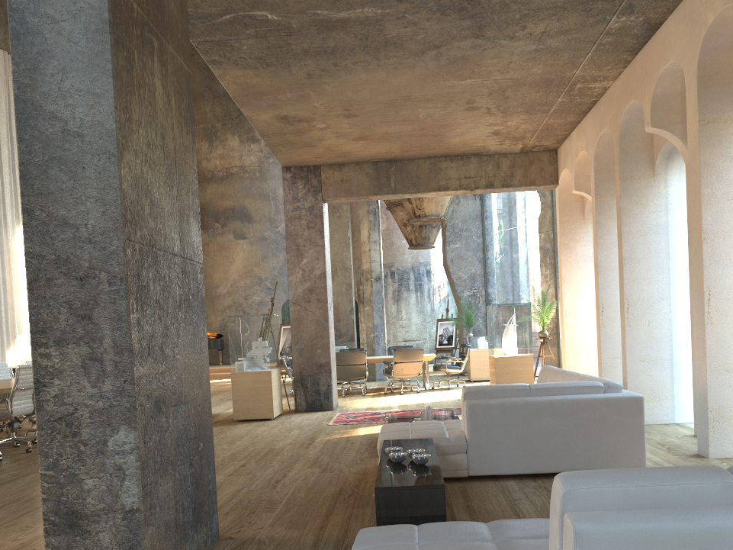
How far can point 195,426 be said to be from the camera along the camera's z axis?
11.9 ft

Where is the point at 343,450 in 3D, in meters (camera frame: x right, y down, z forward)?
(-0.24, 1.79, 6.70)

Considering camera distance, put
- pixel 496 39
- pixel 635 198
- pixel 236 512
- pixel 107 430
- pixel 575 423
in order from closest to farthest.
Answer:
pixel 107 430, pixel 236 512, pixel 575 423, pixel 496 39, pixel 635 198

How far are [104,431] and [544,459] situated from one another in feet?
11.0

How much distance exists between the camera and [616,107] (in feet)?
25.3

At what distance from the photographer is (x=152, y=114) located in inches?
133

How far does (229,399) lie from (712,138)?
10.3 m

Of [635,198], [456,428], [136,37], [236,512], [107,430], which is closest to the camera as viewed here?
[107,430]

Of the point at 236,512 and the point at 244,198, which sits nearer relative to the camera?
the point at 236,512

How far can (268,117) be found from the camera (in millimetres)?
8400

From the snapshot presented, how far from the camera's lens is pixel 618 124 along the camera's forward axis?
302 inches

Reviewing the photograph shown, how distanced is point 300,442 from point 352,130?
414 cm

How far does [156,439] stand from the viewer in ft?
9.98

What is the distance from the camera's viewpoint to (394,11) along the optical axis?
5896 mm

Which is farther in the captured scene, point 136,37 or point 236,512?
point 236,512

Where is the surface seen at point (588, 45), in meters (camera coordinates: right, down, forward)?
(2.14, -2.19, 6.77)

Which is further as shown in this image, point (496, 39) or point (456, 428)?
point (496, 39)

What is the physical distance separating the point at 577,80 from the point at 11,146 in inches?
589

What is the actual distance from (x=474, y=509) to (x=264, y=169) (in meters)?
21.7

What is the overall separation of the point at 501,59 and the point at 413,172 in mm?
3737

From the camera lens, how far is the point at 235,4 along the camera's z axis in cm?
566

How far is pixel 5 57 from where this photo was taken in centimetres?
1760

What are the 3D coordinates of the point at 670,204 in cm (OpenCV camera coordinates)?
(1330, -306, 2974)
